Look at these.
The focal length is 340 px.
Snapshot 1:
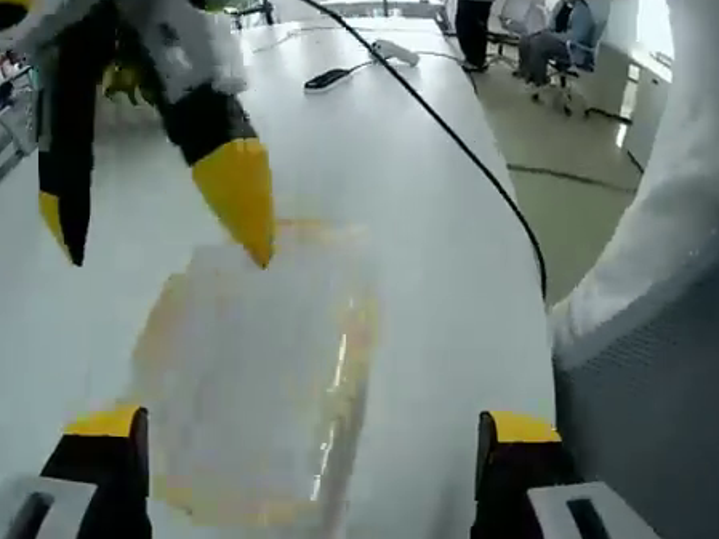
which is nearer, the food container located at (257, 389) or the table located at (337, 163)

The food container

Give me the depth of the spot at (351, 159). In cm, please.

39.2 cm

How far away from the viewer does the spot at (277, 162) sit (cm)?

39.3 cm

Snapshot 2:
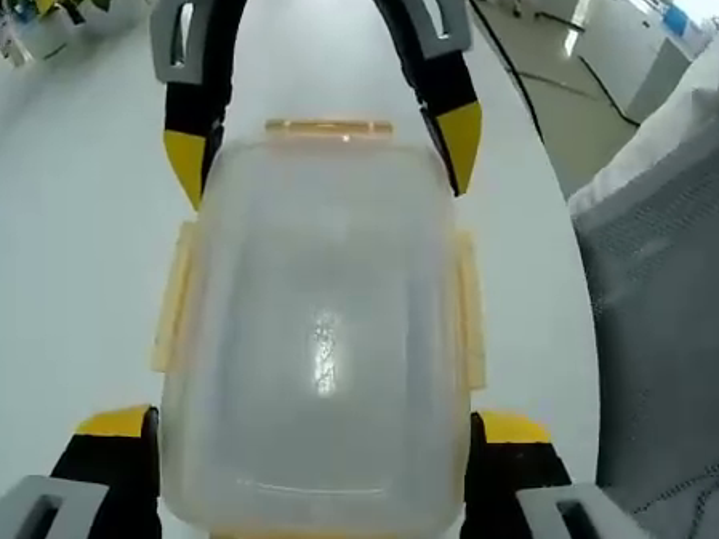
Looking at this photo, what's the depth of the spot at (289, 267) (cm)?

14.6 cm

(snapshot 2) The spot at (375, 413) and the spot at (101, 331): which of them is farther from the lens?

The spot at (101, 331)

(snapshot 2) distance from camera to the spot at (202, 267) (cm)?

13.7 cm

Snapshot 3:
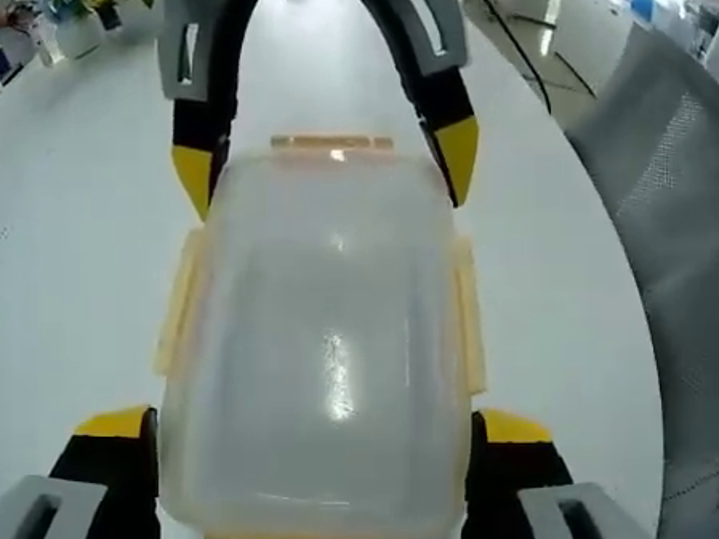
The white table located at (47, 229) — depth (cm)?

21.6 cm

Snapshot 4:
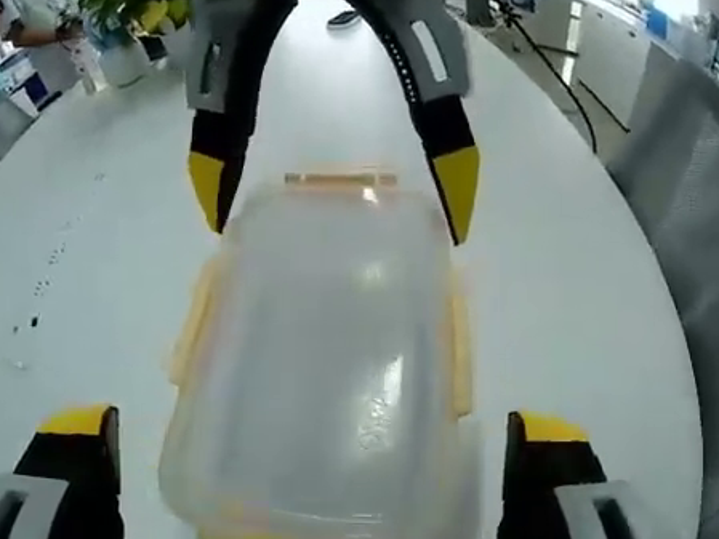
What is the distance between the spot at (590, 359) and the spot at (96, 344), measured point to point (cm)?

35.9 cm

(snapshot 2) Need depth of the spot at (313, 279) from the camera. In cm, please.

14.5 cm

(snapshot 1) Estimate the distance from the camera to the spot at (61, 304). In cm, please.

25.0 cm

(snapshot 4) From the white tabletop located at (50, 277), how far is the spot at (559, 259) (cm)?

47.4 cm

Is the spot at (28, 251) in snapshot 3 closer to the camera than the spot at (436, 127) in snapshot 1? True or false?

True

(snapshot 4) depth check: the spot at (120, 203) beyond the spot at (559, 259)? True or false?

True

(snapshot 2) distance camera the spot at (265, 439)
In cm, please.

11.5 cm

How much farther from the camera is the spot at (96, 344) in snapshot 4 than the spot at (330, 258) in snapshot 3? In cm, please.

4.5 cm

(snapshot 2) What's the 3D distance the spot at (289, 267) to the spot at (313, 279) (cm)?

1.2 cm

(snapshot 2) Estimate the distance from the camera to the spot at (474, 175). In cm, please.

23.5 cm

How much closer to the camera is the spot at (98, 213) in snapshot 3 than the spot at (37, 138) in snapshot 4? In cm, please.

28.6 cm

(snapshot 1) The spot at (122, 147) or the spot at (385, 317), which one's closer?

The spot at (385, 317)

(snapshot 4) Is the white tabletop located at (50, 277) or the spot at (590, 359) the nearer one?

The spot at (590, 359)

